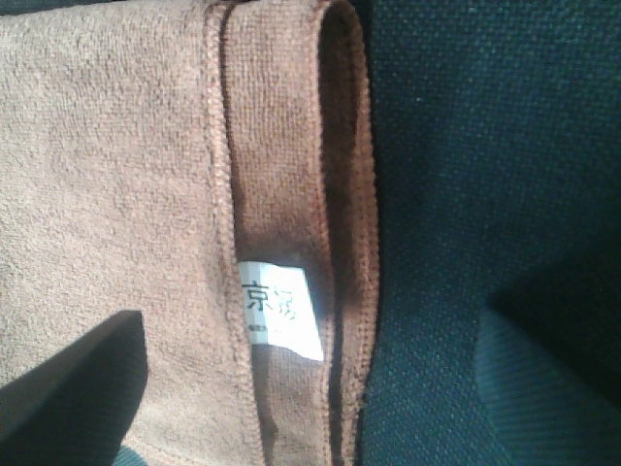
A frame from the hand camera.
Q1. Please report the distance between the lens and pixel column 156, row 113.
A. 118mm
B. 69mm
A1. A

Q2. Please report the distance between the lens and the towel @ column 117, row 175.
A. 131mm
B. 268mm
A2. A

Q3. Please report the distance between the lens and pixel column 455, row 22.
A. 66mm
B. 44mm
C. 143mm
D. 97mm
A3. D

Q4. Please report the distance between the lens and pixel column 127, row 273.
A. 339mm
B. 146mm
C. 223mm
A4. B

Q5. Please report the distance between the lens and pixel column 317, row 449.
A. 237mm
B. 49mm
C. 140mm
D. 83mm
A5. C

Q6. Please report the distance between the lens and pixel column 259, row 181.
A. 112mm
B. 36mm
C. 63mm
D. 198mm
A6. A

